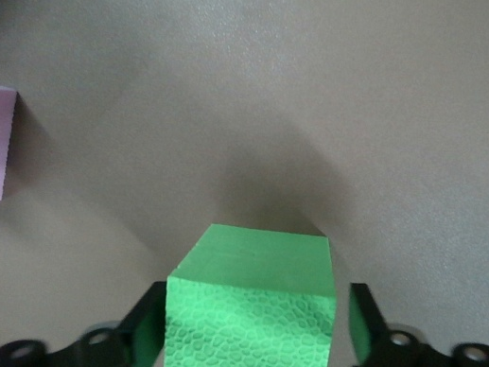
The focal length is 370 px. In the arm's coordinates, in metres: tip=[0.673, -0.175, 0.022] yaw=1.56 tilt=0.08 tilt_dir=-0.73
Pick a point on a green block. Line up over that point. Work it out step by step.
Green block: pixel (250, 319)
Where the gripper would land: (259, 309)
Error right in the picture ≈ 0.001 m
Error up in the picture ≈ 0.015 m (measured in the arm's xy plane; from this camera angle, the point appears below the landing spot)
Picture right, in the arm's axes = (cos(yaw), sin(yaw)) = (cos(1.56), sin(1.56)) = (0.011, 1.000)
Picture up, in the arm's axes = (-sin(yaw), cos(yaw)) = (-1.000, 0.011)
Move = error right × picture right + error up × picture up = 0.001 × (0.011, 1.000) + 0.015 × (-1.000, 0.011) = (-0.015, 0.001) m
New position = tip + move = (0.673, -0.175) + (-0.015, 0.001) = (0.658, -0.174) m
Distance to move = √((-0.015)² + 0.001²) = 0.015 m
Lined up before moving (within 0.02 m)? 0.015 < 0.02, so yes
